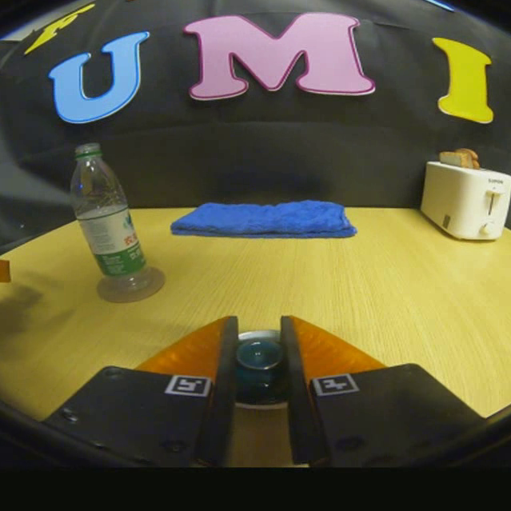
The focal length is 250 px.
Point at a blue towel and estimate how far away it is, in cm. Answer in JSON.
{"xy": [304, 217], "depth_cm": 51.4}
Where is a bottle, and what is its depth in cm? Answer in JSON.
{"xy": [133, 280], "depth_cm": 31.1}
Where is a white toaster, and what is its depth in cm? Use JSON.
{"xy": [467, 193], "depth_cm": 34.6}
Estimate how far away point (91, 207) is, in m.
0.252
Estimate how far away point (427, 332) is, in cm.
19.9
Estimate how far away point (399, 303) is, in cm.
25.6
